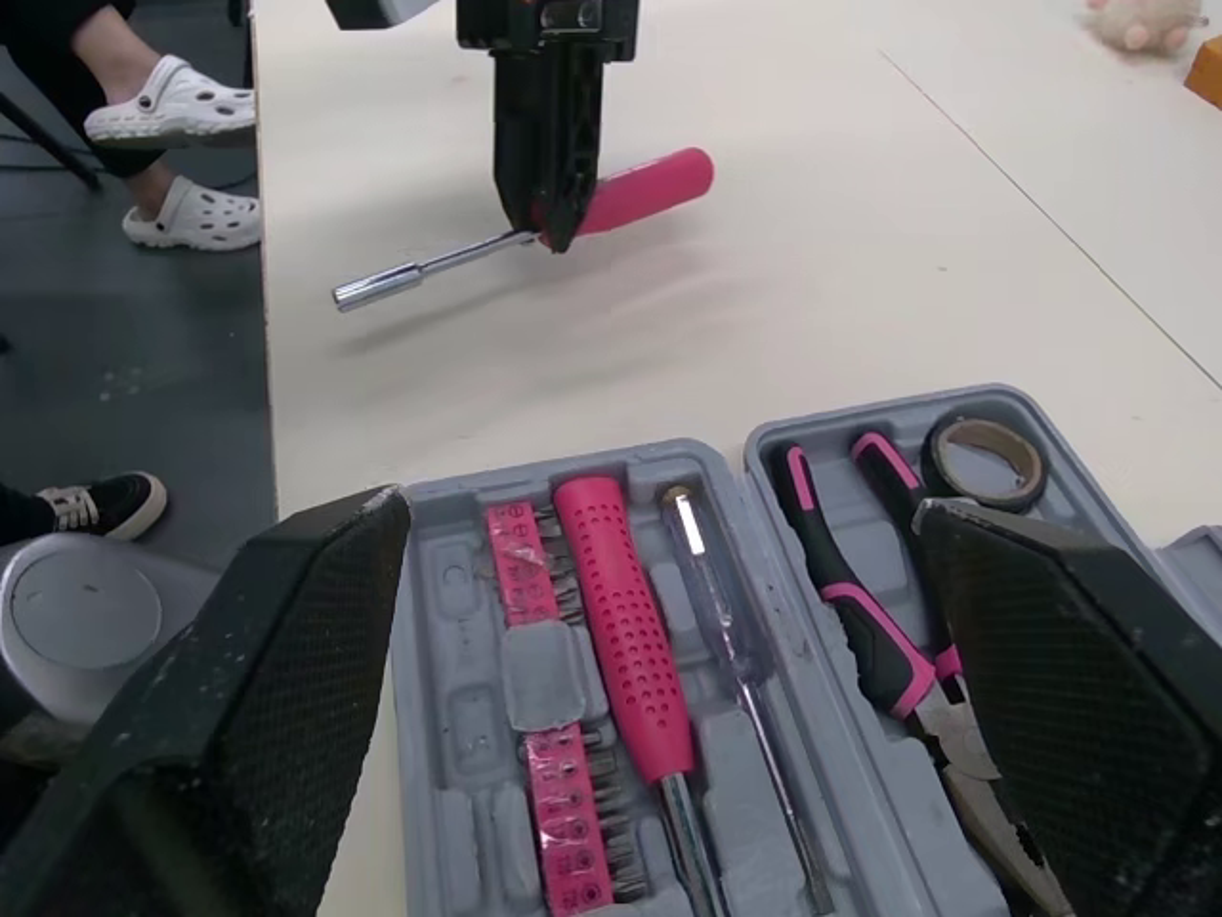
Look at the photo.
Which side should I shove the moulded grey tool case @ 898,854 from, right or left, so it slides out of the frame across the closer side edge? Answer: Left
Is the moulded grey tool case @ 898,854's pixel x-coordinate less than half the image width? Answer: No
